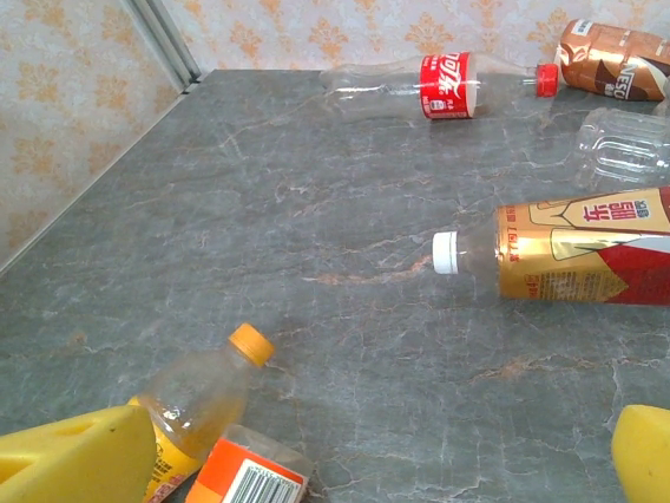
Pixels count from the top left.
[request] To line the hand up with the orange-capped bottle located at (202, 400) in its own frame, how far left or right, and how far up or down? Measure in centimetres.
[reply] The alignment correction needed for the orange-capped bottle located at (202, 400) in the end effector's frame is 11.4 cm to the left and 13.7 cm down.
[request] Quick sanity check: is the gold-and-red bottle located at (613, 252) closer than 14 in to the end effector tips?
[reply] Yes
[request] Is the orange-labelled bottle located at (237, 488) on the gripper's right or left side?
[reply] Easy: left.
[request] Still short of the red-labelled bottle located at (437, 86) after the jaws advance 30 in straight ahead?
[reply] No
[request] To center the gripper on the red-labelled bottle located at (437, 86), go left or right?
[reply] Hmm, right.
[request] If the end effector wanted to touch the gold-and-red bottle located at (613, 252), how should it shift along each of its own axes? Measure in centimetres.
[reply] Measured from the fingertips in the tool frame, the gold-and-red bottle located at (613, 252) lies 13.7 cm to the right, 4.6 cm down and 17.7 cm forward.
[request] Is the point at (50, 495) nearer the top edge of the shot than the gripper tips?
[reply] No.
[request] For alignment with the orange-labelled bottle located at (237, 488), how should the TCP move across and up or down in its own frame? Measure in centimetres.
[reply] Move the gripper 7.5 cm to the left and 14.0 cm down.
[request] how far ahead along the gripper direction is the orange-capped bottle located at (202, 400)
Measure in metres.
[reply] 0.151 m more.
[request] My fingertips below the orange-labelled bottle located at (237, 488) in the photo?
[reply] No.
